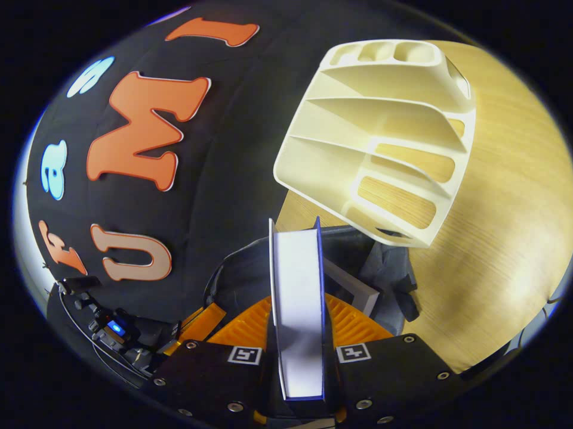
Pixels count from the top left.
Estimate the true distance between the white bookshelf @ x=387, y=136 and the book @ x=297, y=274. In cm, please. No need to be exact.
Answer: About 33cm apart.
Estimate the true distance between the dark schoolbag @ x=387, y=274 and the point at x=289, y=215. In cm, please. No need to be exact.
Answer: About 43cm apart.
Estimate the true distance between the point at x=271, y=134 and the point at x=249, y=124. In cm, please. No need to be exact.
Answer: About 8cm apart.
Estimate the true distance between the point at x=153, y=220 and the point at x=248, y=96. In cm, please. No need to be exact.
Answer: About 50cm apart.
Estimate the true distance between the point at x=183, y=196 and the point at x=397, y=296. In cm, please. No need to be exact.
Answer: About 58cm apart.
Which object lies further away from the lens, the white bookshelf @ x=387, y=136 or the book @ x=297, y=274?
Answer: The farther one is the white bookshelf.
